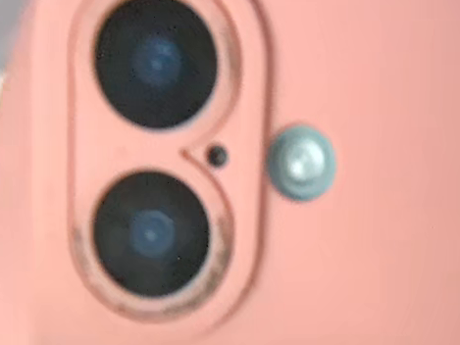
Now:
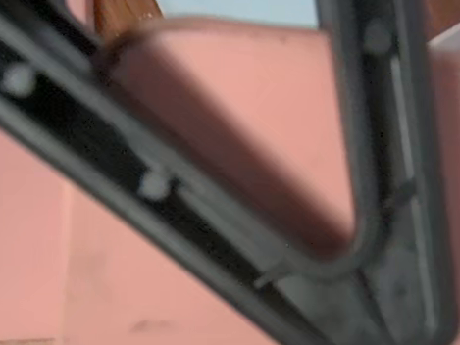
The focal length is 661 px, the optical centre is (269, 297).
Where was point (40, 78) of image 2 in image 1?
moved
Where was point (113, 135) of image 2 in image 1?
moved
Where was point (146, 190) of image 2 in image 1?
moved
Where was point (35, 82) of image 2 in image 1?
moved
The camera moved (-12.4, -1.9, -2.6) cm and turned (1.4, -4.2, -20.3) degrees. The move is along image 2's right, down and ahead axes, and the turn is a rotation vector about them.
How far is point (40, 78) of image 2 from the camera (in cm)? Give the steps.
Same point in image 1: it moved, so can't triangulate
Estimated depth ≈ 6.9 cm
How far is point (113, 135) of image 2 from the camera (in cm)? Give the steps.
Same point in image 1: it moved, so can't triangulate
Estimated depth ≈ 7.4 cm
